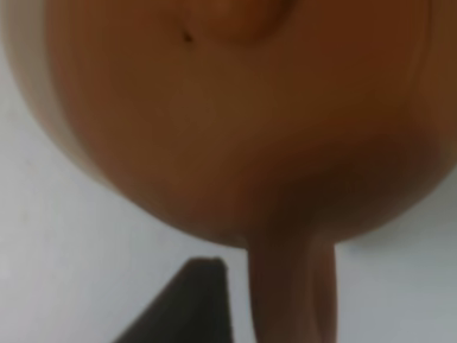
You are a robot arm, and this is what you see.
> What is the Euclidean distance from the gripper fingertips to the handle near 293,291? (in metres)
0.015 m.
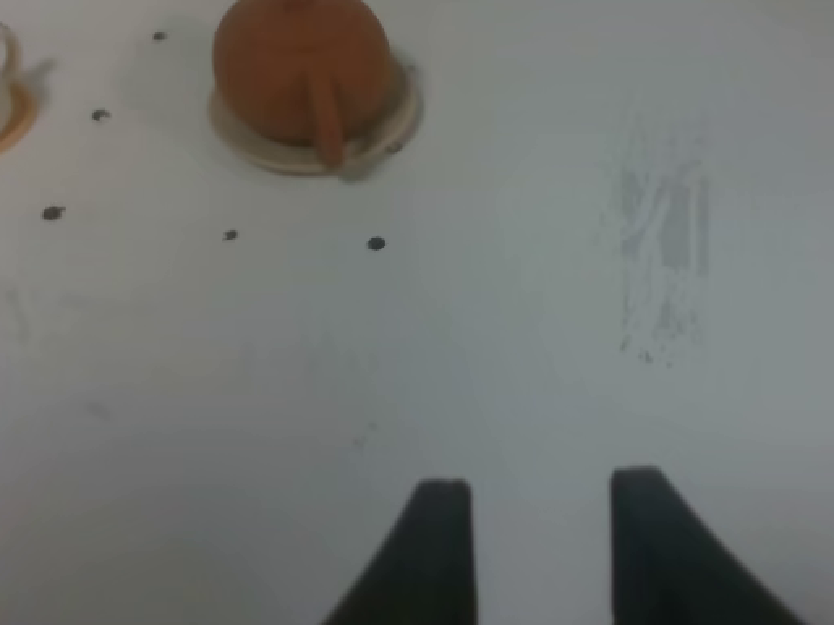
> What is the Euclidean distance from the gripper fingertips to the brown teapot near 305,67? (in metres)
0.380 m.
